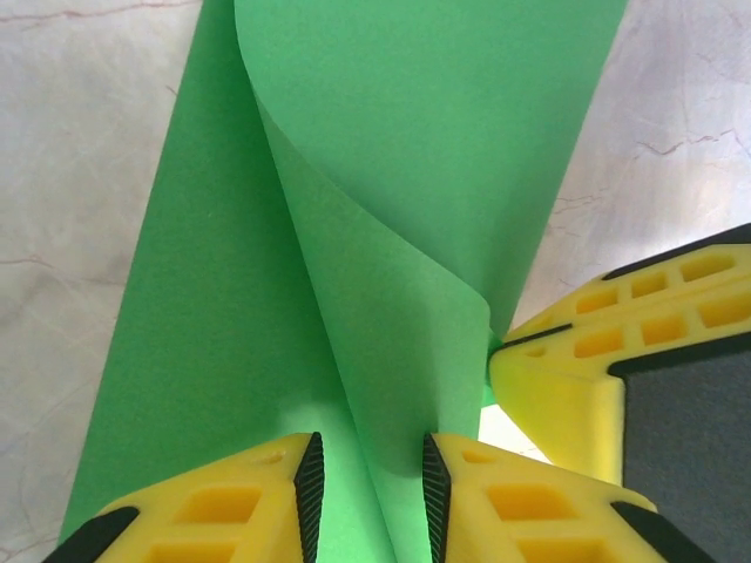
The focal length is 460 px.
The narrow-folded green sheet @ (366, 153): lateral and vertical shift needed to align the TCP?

left 1 millimeter, up 55 millimeters

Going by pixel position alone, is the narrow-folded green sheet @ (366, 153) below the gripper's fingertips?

no

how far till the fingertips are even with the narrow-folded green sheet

about 29 millimeters

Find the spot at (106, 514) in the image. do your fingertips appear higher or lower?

higher

